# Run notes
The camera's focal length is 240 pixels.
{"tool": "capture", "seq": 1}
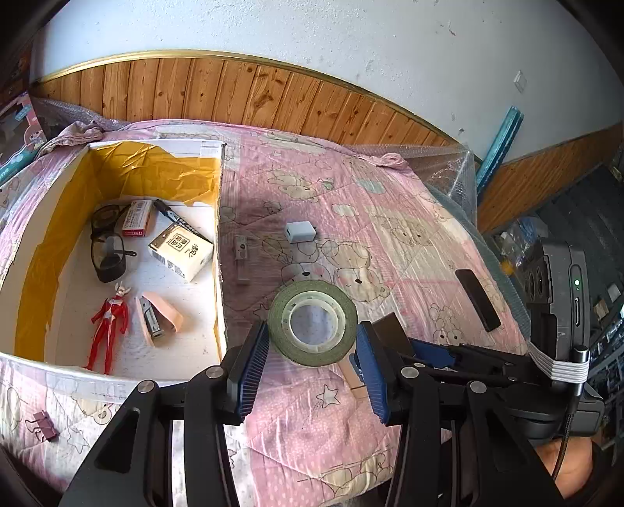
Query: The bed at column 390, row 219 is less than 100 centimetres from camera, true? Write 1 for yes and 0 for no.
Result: 1
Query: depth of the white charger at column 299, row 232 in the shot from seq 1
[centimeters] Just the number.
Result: 37.9
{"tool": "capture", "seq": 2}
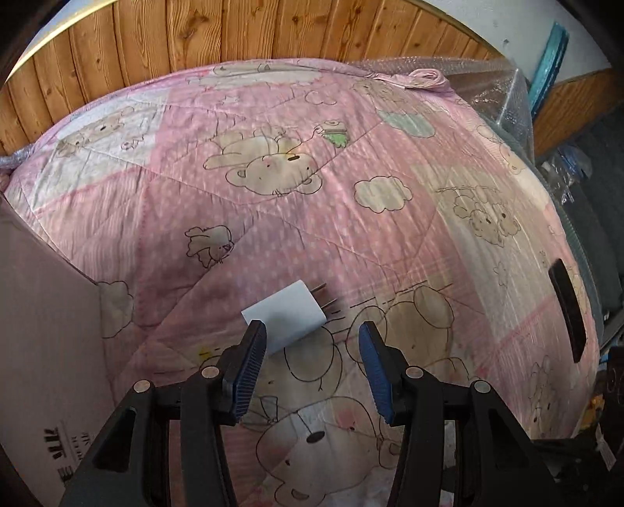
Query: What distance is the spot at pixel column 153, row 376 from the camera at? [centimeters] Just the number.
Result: 11.8
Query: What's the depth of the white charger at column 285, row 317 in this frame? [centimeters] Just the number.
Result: 13.5
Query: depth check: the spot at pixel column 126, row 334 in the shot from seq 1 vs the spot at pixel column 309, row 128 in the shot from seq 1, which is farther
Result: spot at pixel column 309, row 128 in the shot from seq 1
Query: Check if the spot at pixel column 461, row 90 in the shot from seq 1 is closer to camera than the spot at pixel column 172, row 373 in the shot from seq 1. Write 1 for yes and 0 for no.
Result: 0
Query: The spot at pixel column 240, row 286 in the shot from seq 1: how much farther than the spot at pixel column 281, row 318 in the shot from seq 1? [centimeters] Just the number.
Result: 17.9
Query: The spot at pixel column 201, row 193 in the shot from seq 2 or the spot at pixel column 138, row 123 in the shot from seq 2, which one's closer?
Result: spot at pixel column 201, row 193 in the shot from seq 2
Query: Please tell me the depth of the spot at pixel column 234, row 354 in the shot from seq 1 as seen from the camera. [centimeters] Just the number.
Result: 9.2
